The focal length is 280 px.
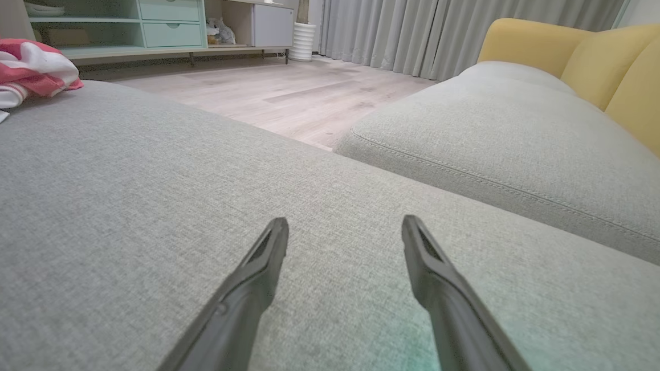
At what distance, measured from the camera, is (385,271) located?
0.122m

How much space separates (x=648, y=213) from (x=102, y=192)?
50.5cm

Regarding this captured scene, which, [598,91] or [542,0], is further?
[542,0]

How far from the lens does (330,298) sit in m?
0.106

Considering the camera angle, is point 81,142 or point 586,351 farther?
point 81,142

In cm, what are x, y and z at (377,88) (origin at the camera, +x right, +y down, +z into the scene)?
(40.4, -82.6, 243.8)

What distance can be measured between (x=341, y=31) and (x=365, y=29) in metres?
0.325

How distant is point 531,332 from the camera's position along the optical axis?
4.01 inches

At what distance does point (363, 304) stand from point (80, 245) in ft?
0.395

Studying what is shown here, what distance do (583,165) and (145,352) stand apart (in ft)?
1.592

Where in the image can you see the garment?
[21, 69]

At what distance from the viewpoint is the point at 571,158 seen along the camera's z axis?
0.366 m

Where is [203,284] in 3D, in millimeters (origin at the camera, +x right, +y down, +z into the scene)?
(-48, 38, 106)

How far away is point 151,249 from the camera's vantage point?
4.68 inches

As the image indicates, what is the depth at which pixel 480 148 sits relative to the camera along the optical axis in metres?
0.381

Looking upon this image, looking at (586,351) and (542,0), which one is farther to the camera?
(542,0)

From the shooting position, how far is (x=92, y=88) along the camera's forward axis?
1.092 ft

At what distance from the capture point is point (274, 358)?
84 millimetres

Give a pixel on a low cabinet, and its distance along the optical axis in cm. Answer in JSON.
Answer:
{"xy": [147, 20], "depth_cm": 173.1}
